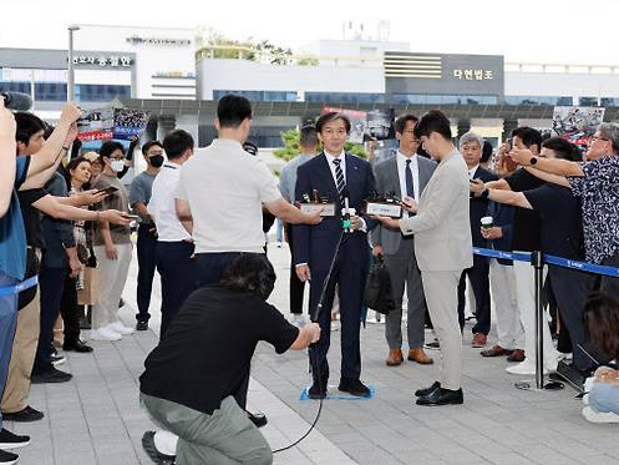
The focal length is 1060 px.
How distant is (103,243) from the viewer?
11.2 meters

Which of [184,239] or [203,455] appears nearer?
[203,455]

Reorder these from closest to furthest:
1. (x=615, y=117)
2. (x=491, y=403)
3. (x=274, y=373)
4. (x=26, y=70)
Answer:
(x=491, y=403) → (x=274, y=373) → (x=615, y=117) → (x=26, y=70)

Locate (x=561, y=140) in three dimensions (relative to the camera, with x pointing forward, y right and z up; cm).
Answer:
(830, 198, 73)

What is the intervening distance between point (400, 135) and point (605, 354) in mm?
3154

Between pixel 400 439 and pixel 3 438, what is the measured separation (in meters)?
2.41

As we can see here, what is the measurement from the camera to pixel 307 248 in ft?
25.4

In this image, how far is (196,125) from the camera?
49652 mm

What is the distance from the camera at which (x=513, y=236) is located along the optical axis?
28.4ft

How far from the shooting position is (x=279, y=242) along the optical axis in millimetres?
27316

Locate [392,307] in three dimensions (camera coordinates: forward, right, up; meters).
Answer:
(8.35, 0.66, -0.59)

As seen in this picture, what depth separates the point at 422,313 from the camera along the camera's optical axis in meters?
9.38

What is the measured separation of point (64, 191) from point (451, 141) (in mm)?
3409

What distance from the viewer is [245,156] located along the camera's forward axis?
21.7 feet

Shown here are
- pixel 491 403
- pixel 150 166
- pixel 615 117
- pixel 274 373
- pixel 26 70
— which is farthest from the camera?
pixel 26 70

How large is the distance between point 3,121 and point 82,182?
7086mm

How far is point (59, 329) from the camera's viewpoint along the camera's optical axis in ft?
36.0

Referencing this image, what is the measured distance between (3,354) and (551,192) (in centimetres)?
408

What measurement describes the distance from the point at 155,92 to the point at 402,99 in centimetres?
1662

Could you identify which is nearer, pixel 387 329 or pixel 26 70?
pixel 387 329

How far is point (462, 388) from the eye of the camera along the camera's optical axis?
8163 mm

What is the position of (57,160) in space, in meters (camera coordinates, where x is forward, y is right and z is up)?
(6.37, -1.50, 0.43)
